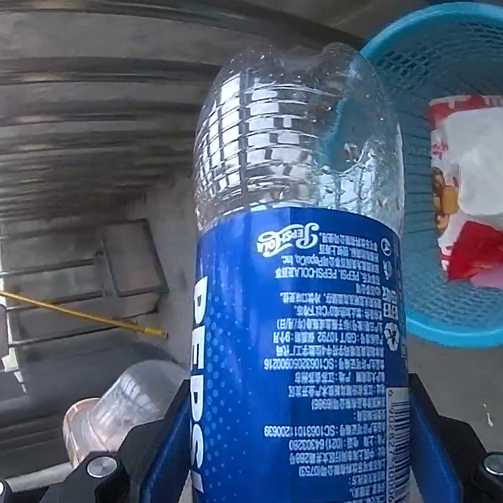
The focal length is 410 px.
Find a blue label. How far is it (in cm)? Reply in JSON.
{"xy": [299, 362], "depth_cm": 8.2}
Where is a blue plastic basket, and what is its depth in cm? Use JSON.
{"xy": [453, 49], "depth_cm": 26.5}
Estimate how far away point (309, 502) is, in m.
0.073
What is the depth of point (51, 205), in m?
1.356
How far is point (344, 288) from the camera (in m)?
0.088
